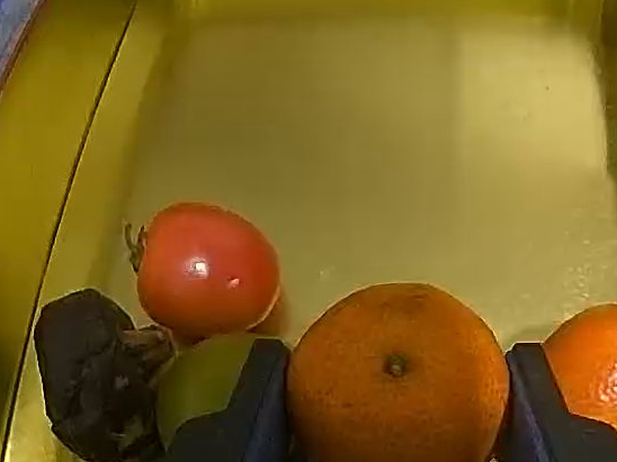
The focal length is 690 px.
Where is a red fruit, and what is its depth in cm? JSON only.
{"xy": [206, 269], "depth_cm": 14.7}
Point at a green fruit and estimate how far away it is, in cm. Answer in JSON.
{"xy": [199, 380], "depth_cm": 12.7}
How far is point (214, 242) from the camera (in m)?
0.151
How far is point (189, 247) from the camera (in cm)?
14.8
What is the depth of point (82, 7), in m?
0.184
